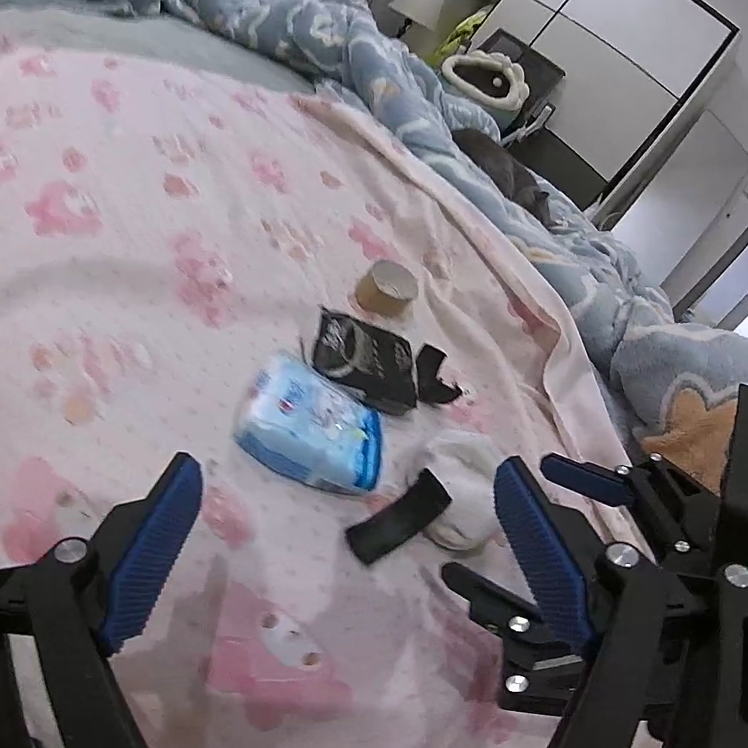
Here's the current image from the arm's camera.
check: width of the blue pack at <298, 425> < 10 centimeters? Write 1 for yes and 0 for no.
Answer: 1
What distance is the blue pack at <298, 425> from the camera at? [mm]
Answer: I'd say 207 millimeters.
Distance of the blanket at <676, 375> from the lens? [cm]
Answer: Looks like 30.4 centimeters.
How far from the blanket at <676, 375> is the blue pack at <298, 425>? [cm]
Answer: Approximately 31.1 centimeters.
